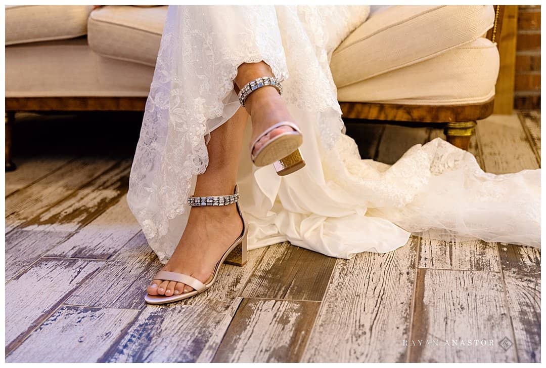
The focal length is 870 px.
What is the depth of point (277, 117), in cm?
149.3
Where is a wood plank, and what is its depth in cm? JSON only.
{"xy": [185, 321], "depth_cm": 152.4}
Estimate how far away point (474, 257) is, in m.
1.706
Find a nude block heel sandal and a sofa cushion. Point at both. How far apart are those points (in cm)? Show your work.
Nude block heel sandal: pixel (227, 256), depth ≈ 171.9 cm
Sofa cushion: pixel (405, 39), depth ≈ 198.2 cm
Offset in the image plane ≈ 61.6 cm
Depth offset = 198.2 - 171.9 = 26.3 cm
Distance = √(offset in the image plane² + depth offset²) = √(61.6² + 26.3²) = 67.0 cm
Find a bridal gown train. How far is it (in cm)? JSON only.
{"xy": [330, 156], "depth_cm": 188.8}
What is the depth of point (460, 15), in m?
1.939
